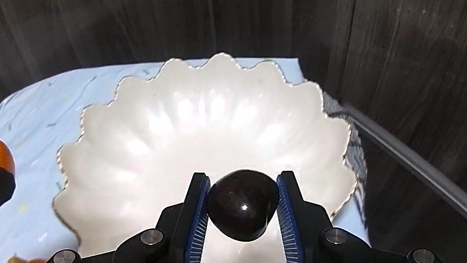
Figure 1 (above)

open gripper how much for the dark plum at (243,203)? 0.025 metres.
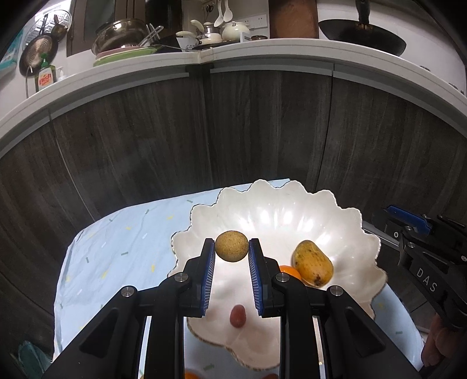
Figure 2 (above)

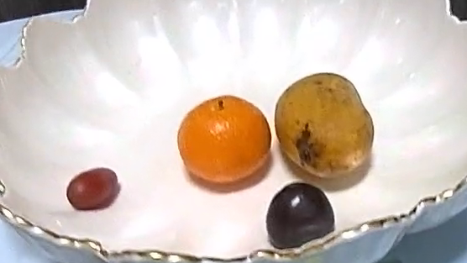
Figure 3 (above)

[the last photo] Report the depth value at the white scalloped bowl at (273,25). 0.351 metres.
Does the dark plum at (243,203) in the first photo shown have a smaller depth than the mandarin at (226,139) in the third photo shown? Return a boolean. True
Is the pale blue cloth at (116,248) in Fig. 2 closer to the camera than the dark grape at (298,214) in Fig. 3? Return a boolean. False
